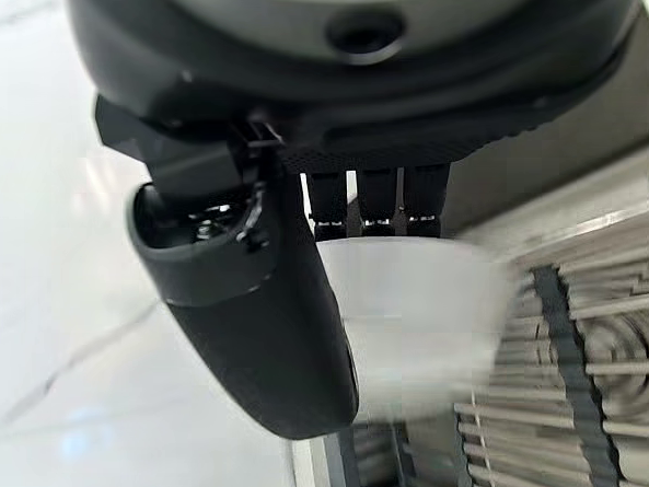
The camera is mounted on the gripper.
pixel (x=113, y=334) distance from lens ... 16 inches.
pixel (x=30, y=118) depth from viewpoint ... 18 inches.
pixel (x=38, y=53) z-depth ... 19 inches.
